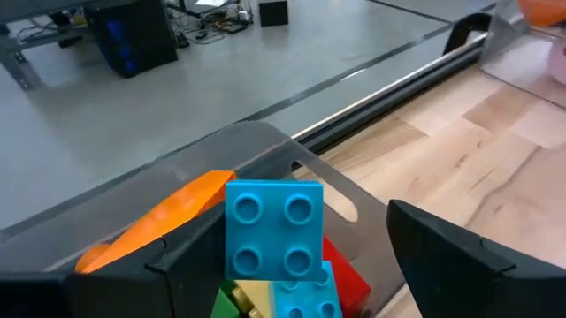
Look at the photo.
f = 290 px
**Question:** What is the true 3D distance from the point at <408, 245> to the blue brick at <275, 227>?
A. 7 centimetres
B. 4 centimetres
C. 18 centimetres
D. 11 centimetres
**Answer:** B. 4 centimetres

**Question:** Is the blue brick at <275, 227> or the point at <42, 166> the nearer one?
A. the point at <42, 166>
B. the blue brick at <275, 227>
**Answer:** B. the blue brick at <275, 227>

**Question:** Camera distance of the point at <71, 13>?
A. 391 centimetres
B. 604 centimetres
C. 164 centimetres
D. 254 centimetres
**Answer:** D. 254 centimetres

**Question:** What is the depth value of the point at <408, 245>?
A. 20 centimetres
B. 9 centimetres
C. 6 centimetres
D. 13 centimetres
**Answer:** B. 9 centimetres

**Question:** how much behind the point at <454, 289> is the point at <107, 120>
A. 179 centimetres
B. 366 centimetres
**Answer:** A. 179 centimetres

